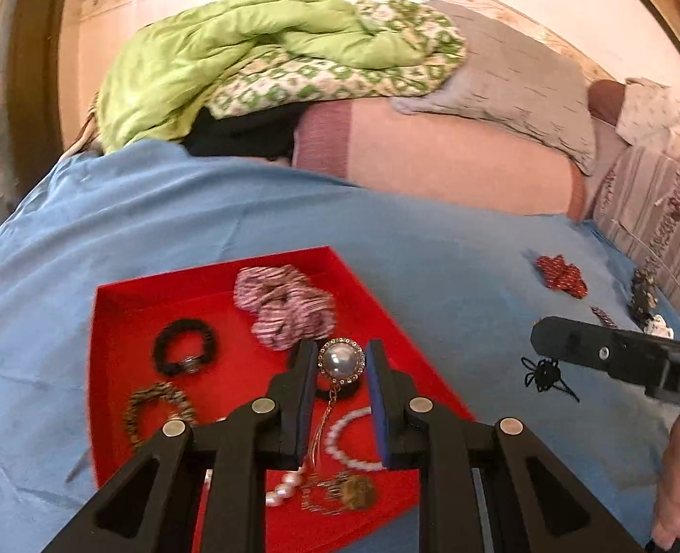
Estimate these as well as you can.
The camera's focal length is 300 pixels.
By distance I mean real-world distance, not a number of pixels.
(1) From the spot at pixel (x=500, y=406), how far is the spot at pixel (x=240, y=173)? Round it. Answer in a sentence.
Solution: The distance separating the spot at pixel (x=500, y=406) and the spot at pixel (x=240, y=173) is roughly 48cm.
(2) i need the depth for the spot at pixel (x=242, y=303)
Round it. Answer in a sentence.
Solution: The depth of the spot at pixel (x=242, y=303) is 24cm.
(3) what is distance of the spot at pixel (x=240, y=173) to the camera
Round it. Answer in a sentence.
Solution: From the viewpoint of this photo, the spot at pixel (x=240, y=173) is 45cm away.
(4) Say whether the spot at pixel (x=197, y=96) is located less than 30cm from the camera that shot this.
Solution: No.
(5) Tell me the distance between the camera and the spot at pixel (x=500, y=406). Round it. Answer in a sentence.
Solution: The camera is separated from the spot at pixel (x=500, y=406) by 22cm.
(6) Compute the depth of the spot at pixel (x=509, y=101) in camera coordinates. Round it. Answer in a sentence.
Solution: The distance from the camera to the spot at pixel (x=509, y=101) is 51cm.
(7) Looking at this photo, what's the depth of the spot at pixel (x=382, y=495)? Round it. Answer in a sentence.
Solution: The estimated depth of the spot at pixel (x=382, y=495) from the camera is 15cm.
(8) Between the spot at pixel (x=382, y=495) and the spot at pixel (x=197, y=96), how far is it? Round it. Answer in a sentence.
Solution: The straight-line distance between the spot at pixel (x=197, y=96) and the spot at pixel (x=382, y=495) is 68cm.
